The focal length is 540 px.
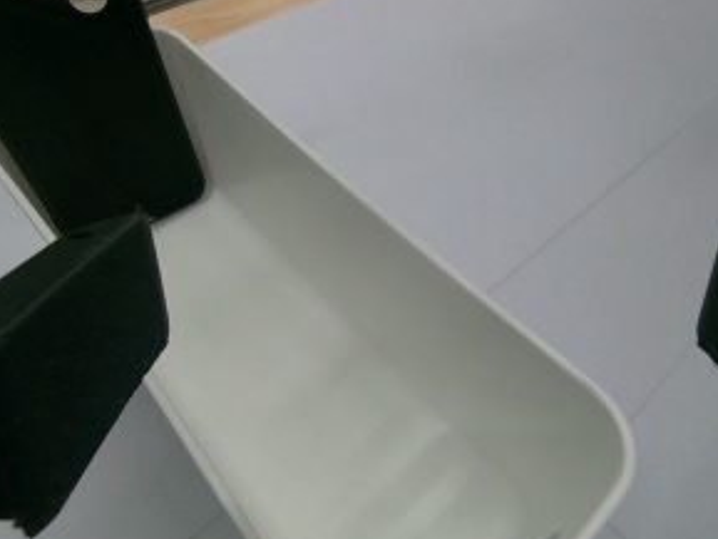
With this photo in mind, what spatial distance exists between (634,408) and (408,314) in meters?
0.124

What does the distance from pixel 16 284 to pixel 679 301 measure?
0.304 metres

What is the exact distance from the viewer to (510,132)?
0.366 metres

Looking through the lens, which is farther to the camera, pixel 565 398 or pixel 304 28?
pixel 304 28

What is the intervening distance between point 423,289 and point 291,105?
0.234 metres

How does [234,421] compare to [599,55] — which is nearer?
[234,421]

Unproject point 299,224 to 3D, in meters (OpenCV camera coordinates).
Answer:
(-0.027, -0.020, 0.250)

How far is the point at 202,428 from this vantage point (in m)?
0.239

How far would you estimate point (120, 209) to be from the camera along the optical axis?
0.292m

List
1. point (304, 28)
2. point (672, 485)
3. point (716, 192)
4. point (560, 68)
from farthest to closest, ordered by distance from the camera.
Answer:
point (304, 28) > point (560, 68) > point (716, 192) > point (672, 485)

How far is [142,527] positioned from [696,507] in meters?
0.228

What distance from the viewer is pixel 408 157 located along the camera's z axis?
0.349 m

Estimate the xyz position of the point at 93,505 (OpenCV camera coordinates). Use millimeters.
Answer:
(-106, 94, 221)

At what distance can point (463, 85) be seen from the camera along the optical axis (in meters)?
0.398

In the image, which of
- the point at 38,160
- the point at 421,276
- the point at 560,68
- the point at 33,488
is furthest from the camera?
the point at 560,68

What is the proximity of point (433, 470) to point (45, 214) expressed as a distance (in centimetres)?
22.1

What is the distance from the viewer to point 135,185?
0.953 ft

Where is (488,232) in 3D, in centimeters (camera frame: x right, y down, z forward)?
(7.6, -2.2, 31.0)

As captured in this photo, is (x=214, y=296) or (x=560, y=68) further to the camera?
(x=560, y=68)

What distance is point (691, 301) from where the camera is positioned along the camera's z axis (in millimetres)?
280

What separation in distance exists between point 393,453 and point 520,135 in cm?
23.7

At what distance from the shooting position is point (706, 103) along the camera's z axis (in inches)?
15.34

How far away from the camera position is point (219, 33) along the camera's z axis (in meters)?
0.475
